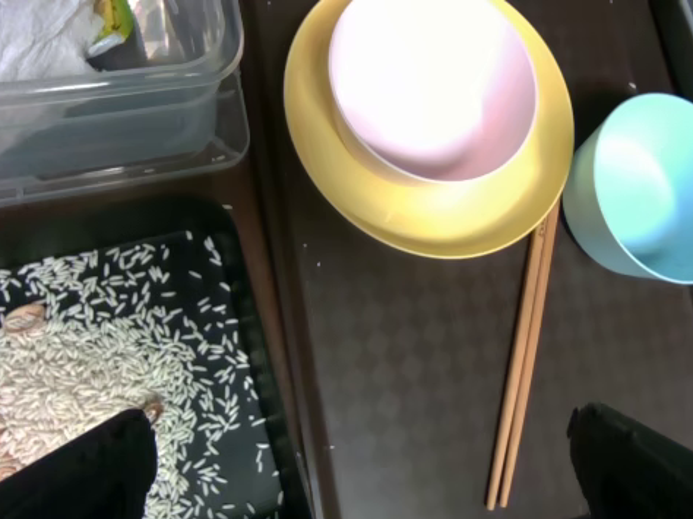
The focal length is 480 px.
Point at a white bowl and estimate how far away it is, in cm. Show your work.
Position in the image: (432, 66)
Edges: (332, 91), (537, 91)
Apparent size = 537 - 332 = 205 px
Physical size ≈ 12.5 cm
Distance = focal length × physical size / apparent size = 480 × 12.5 / 205 = 29.3 cm
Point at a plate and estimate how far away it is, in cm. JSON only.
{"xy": [461, 220], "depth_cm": 29.6}
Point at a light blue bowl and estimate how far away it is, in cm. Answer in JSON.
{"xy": [655, 192], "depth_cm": 33.3}
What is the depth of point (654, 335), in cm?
32.2
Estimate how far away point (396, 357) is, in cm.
27.5
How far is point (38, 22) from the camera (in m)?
0.221
